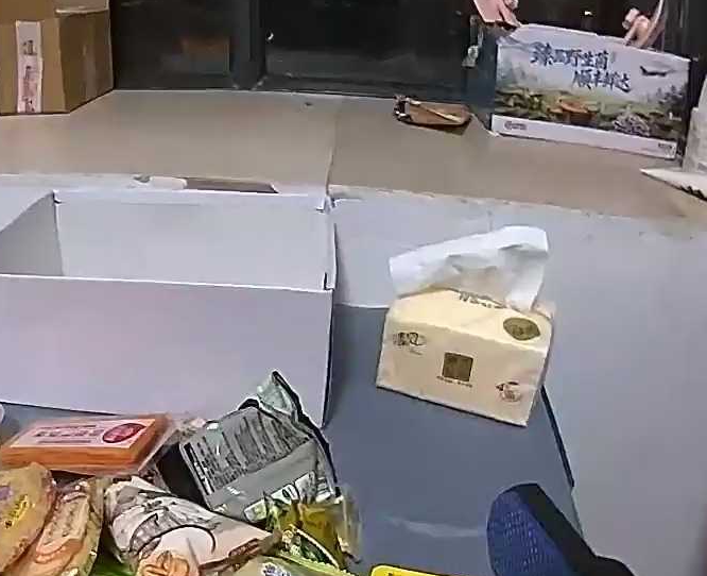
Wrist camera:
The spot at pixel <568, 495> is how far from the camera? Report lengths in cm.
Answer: 45.5 cm
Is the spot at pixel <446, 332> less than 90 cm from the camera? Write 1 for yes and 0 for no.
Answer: 1
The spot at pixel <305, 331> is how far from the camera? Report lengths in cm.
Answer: 45.7 cm
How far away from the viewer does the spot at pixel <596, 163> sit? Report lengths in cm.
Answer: 81.9 cm
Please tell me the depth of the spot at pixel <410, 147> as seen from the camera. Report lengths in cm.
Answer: 80.1 cm
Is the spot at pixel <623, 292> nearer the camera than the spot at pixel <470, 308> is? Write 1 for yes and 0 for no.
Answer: 0
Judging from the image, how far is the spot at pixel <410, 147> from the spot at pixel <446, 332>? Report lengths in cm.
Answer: 35.9 cm
